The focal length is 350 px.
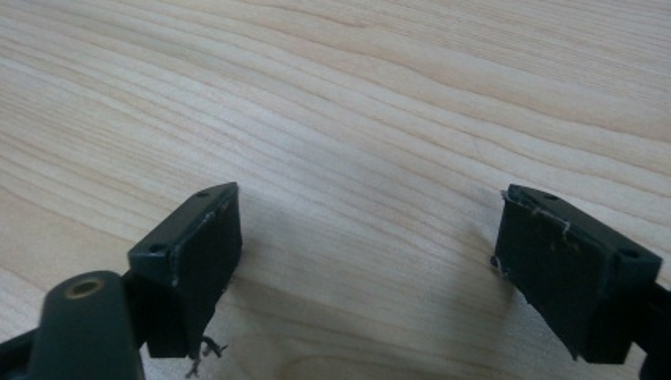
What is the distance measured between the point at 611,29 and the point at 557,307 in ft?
0.471

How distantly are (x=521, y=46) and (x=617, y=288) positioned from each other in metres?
0.117

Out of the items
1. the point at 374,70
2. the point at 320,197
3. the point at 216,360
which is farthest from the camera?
the point at 374,70

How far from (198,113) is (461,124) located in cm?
9.7

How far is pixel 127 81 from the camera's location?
0.134 m

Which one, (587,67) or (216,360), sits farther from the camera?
(587,67)

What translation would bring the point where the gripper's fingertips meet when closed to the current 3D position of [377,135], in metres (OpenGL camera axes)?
(0.006, 0.026, -0.011)

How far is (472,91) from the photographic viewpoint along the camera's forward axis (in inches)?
5.22

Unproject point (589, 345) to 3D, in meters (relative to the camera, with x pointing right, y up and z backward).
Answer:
(0.047, -0.029, -0.063)

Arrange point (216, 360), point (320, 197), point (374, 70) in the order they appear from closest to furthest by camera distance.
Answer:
point (216, 360) → point (320, 197) → point (374, 70)

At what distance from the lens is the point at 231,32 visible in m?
0.146

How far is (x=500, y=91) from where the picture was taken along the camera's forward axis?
5.22 inches

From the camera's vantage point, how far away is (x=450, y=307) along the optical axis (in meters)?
0.097

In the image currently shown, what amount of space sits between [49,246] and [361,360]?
9.9 centimetres

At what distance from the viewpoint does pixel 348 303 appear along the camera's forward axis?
0.097 metres

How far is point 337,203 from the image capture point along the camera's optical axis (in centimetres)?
11.1

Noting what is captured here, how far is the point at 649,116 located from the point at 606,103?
0.050ft

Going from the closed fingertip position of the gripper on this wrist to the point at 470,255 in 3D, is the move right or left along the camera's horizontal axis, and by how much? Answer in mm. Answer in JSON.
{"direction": "right", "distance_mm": 32}

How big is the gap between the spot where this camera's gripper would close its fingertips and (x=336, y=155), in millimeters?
21

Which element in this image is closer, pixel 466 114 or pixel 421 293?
pixel 421 293

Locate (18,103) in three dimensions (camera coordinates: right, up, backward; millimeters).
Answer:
(-119, 32, -129)

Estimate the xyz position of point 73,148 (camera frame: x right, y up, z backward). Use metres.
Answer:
(-0.092, 0.015, -0.120)

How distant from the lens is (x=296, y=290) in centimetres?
9.9

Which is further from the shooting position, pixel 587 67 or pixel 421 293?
pixel 587 67

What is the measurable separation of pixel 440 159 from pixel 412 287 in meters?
0.046

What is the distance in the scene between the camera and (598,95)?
0.433ft

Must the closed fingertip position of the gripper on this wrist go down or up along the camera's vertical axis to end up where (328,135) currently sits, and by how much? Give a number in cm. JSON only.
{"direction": "up", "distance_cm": 2.6}
